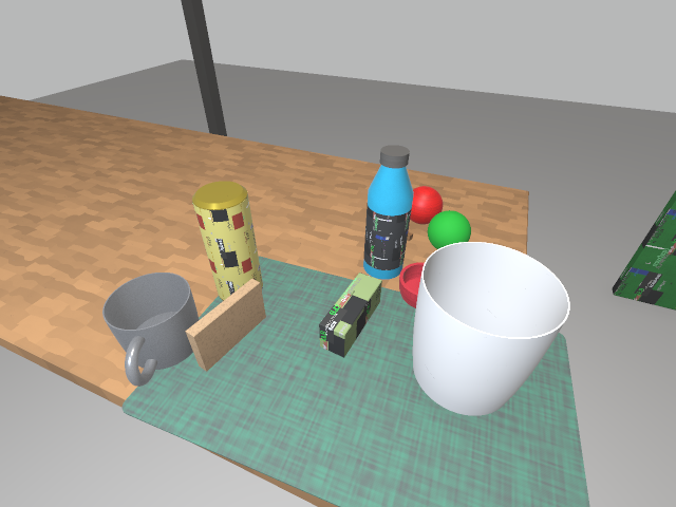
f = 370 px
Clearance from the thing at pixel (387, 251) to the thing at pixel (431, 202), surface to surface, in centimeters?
7.4
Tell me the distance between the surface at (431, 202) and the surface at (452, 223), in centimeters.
6.4
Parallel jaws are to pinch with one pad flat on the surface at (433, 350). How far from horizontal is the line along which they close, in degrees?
3
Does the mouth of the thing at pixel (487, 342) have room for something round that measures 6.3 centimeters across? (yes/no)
Yes.
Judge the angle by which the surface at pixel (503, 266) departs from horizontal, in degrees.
89
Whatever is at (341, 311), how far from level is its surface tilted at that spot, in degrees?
0
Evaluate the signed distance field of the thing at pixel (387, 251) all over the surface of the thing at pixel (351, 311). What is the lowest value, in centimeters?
3.9
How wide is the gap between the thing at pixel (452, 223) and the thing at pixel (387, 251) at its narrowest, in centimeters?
4.5
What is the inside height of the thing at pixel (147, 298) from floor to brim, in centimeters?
5.4
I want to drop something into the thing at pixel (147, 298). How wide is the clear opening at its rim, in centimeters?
7.3
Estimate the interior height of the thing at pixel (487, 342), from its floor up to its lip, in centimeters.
10.7
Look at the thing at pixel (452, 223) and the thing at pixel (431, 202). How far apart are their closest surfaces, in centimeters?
1.5
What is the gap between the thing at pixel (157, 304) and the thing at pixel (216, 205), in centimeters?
3.4
